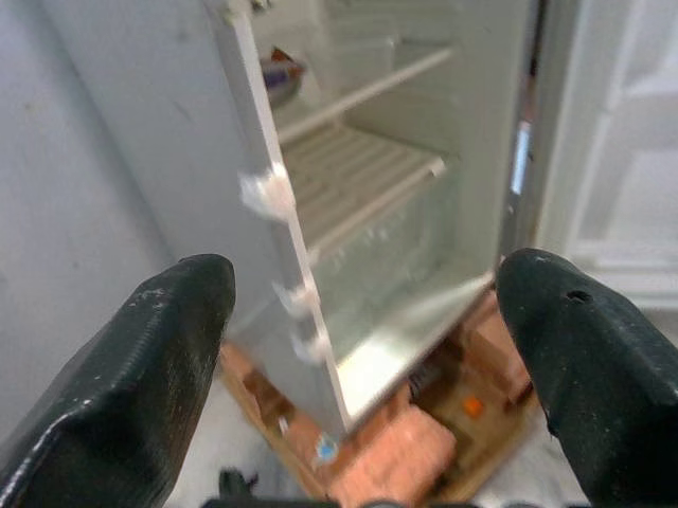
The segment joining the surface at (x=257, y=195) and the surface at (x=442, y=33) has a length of 41.6 cm.
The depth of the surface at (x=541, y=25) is 51.0 cm.
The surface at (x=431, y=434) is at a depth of 75.8 cm.
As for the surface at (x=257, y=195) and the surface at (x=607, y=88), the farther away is the surface at (x=607, y=88).
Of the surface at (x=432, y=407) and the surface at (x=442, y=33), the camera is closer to the surface at (x=442, y=33).
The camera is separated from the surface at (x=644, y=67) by 52.5 cm.
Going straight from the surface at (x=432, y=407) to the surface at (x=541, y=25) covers 72.6 cm.
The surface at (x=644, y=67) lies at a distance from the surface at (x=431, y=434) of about 63.2 cm.
